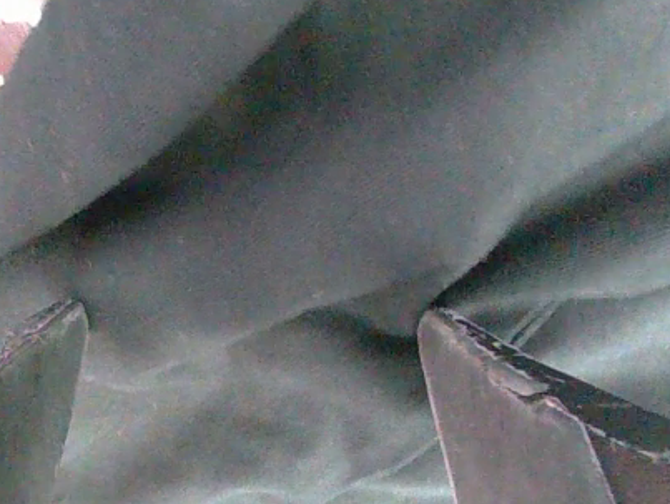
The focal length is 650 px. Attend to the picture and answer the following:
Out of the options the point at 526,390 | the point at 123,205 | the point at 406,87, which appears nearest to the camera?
the point at 526,390

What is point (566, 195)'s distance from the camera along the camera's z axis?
128 mm

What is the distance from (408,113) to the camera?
0.399 feet

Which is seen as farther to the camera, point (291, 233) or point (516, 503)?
point (291, 233)

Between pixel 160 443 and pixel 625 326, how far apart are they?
0.129 m

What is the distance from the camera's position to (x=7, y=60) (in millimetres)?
134

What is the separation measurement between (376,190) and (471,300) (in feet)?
0.106

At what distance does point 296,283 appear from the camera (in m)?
0.142

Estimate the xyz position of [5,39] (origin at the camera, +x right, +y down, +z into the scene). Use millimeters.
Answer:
(-71, -46, 131)

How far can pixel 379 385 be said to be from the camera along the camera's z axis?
0.538 feet

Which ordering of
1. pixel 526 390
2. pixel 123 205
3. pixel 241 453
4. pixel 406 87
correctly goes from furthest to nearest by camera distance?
pixel 241 453, pixel 123 205, pixel 406 87, pixel 526 390

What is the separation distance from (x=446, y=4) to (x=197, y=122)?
0.053m

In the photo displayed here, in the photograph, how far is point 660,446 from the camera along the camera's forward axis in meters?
0.077

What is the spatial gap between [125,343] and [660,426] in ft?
0.383

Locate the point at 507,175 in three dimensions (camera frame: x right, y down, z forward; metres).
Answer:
(0.032, -0.014, 0.124)

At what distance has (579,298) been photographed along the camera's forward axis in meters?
0.141

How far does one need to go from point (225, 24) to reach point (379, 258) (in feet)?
0.183

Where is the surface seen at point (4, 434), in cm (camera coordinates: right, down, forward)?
(-5.3, 2.9, 9.8)

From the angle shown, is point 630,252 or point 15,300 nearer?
point 630,252

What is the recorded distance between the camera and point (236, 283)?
145 millimetres

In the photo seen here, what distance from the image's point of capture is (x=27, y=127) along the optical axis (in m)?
0.132

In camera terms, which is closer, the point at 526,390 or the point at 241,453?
the point at 526,390
